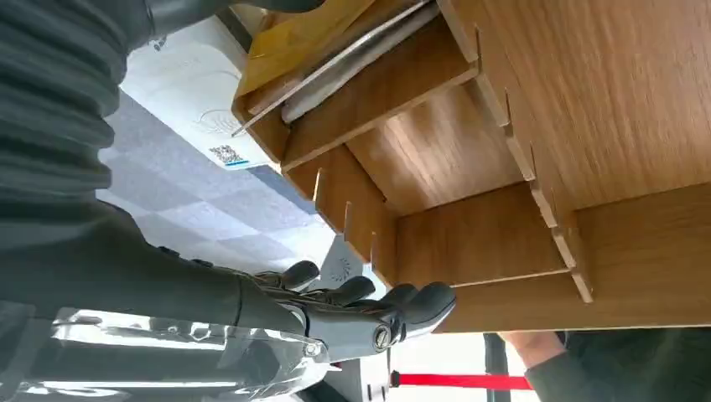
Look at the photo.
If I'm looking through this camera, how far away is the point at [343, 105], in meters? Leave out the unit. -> 0.160
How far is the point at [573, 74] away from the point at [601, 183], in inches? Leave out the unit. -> 2.7
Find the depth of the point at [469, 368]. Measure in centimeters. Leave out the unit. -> 315.4
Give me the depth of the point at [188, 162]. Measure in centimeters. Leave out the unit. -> 183.3
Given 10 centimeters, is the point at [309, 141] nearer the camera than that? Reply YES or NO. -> NO
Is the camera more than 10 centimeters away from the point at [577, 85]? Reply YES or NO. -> YES
